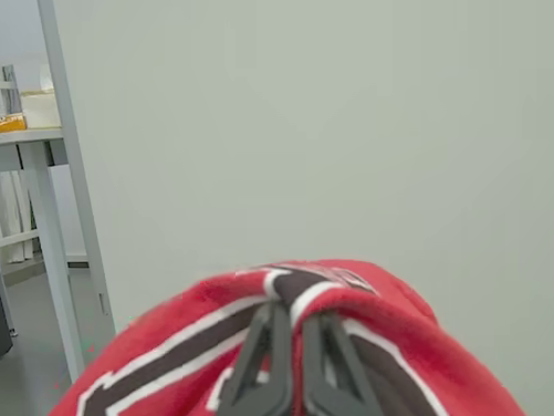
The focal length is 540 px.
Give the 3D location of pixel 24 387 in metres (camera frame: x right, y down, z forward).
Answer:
(-0.760, 0.542, 1.620)

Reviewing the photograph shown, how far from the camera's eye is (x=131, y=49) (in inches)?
28.30

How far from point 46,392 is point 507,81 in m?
1.51

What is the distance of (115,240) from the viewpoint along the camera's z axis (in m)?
0.78

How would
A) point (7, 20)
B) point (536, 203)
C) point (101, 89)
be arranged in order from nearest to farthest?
point (536, 203) → point (101, 89) → point (7, 20)

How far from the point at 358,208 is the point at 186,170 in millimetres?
231

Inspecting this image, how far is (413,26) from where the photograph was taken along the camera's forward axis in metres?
0.59

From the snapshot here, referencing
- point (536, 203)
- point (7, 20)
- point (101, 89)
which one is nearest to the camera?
point (536, 203)

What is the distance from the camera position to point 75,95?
29.96 inches

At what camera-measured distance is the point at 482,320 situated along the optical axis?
61.8cm

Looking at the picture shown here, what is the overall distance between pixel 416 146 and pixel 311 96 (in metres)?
0.13

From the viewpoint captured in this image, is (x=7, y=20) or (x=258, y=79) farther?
(x=7, y=20)

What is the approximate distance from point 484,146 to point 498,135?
17mm

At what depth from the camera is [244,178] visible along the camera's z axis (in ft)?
2.28

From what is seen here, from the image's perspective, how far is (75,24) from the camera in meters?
0.74

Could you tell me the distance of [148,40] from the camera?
2.324ft

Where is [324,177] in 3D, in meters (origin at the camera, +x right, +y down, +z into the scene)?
(0.059, -0.036, 0.658)

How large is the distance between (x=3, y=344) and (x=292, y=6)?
173.0 centimetres

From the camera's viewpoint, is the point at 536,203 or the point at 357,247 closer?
the point at 536,203

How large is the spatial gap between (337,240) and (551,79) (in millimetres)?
289

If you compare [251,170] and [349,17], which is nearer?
[349,17]

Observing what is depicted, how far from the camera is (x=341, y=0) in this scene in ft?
2.03

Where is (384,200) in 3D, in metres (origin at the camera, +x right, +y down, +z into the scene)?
(0.127, -0.008, 0.637)
